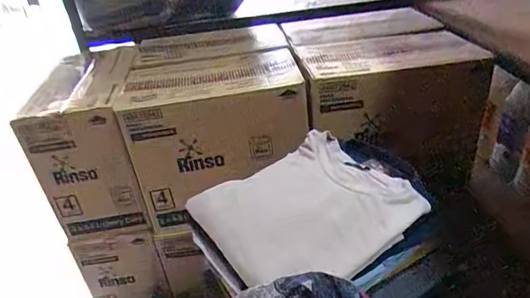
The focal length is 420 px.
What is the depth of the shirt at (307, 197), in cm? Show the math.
Endpoints: (241, 280), (389, 165)
True size ≈ 29.5 cm
Apparent size = √((389 - 241)² + (280 - 165)²) = 187 px
Distance from the camera = focal length × true size / apparent size = 420 × 29.5 / 187 = 66.3 cm
